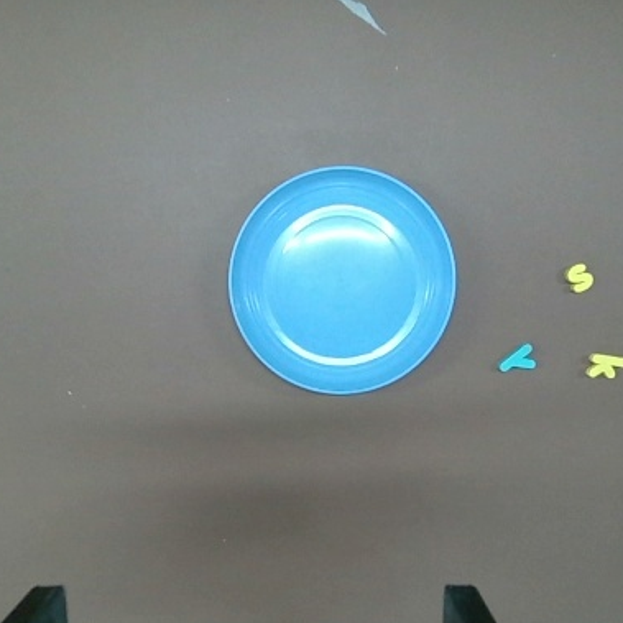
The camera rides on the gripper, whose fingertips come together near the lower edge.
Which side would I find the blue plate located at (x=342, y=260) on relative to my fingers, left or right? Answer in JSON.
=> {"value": "right"}
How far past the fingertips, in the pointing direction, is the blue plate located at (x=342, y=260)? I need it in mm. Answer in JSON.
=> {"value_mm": 418}
